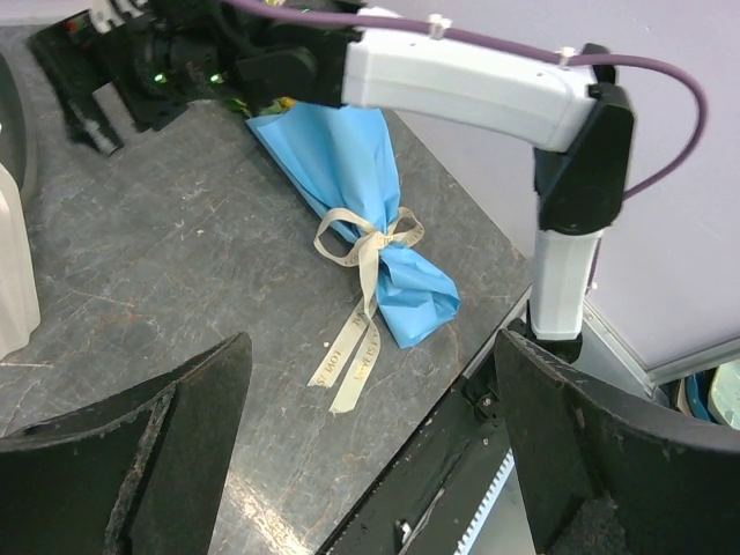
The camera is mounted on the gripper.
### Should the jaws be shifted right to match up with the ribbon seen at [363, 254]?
No.

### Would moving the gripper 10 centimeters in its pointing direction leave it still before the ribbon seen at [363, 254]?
Yes.

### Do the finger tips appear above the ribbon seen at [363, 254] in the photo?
No.

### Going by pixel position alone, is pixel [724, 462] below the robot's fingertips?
Yes.

